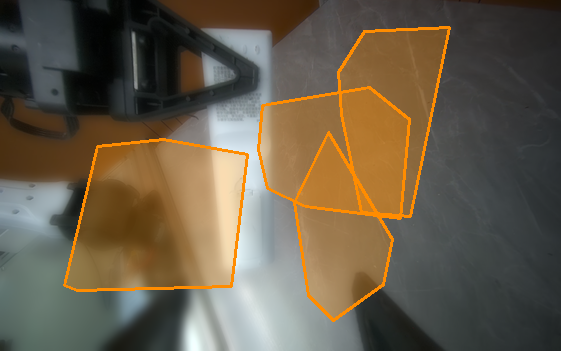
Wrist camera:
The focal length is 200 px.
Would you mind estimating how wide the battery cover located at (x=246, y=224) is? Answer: 1.0 inches
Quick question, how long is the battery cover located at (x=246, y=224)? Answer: 2.4 inches
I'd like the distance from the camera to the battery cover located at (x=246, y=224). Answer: 6.4 inches
